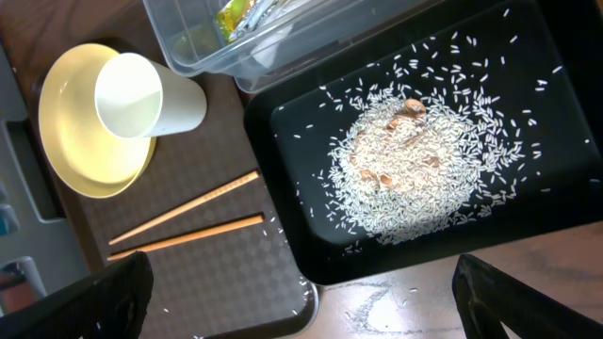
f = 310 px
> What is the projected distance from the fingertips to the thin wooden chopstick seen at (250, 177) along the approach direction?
Still 8.8in.
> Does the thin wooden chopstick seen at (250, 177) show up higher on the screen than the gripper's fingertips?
Yes.
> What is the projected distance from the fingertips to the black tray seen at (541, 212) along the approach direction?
Still 5.5in.
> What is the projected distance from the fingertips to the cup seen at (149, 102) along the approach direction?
Still 8.8in.
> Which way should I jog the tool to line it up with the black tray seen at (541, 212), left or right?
Confirmed: right.
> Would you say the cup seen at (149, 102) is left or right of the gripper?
Hmm, left.
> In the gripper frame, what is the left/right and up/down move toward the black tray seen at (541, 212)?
The in-plane displacement from the gripper axis to the black tray seen at (541, 212) amounts to 7.8in right and 2.6in down.
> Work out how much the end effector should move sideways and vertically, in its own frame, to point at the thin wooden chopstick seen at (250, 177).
It's 2.1in left and 3.0in down in the gripper's frame.
